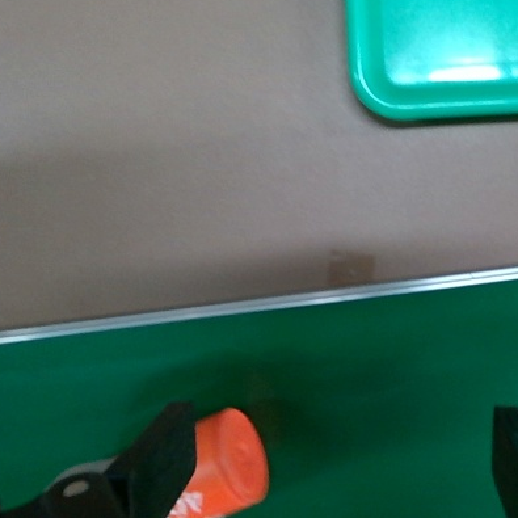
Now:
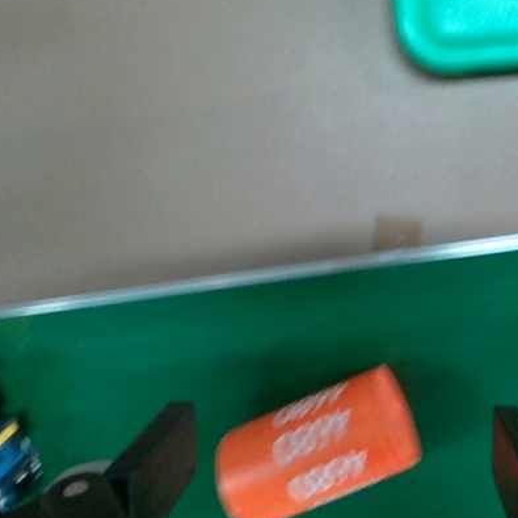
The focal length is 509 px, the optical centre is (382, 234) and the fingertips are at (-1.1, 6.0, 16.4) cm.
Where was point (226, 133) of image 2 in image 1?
[190, 169]
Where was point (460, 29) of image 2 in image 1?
[412, 81]
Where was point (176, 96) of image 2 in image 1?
[143, 134]
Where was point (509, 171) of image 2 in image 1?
[456, 210]
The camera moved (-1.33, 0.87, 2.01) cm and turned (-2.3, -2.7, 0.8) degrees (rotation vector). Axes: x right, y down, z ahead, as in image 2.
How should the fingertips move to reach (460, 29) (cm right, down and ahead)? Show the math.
In image 1: (412, 81)
Lens distortion: small
Without the rotation = (412, 81) rotated by (2.3, 2.7, -0.8) degrees = (434, 57)
Shift in y = 57 - 29 = 28 px
Pixels from centre = 57 - 234 = -177 px
Depth = (focal length · move down - pixels from centre · move ahead) / shift = (509 · 0.87 - (-177) · 2.01) / 28 = (442.83 - (-355.77)) / 28 = 798.6 / 28 = 28.5 cm
Right of the camera = (x - centre x) · depth / focal length = (460 - 382) · 28.5 / 509 = 4.4 cm
Down from the camera = (y - centre y) · depth / focal length = (29 - 234) · 28.5 / 509 = -11.5 cm
Offset = (right, down, depth) - fingertips = (4.4, -11.5, 28.5) - (-1.1, 6.0, 16.4) = (5.5, -17.5, 12.1) cm
Would the fingertips close on that exact spot? no
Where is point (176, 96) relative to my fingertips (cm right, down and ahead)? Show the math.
In image 1: (143, 134)
Lens distortion: small
Without the rotation = (143, 134) rotated by (2.3, 2.7, -0.8) degrees = (168, 118)
Shift in y = 118 - 96 = 22 px
Pixels from centre = 118 - 234 = -116 px
Depth = (focal length · move down - pixels from centre · move ahead) / shift = (509 · 0.87 - (-116) · 2.01) / 22 = (442.83 - (-233.16)) / 22 = 675.99 / 22 = 30.7 cm
Right of the camera = (x - centre x) · depth / focal length = (176 - 382) · 30.7 / 509 = -12.4 cm
Down from the camera = (y - centre y) · depth / focal length = (96 - 234) · 30.7 / 509 = -8.3 cm
Offset = (right, down, depth) - fingertips = (-12.4, -8.3, 30.7) - (-1.1, 6.0, 16.4) = (-11.3, -14.3, 14.3) cm
Would the fingertips close on that exact spot? no
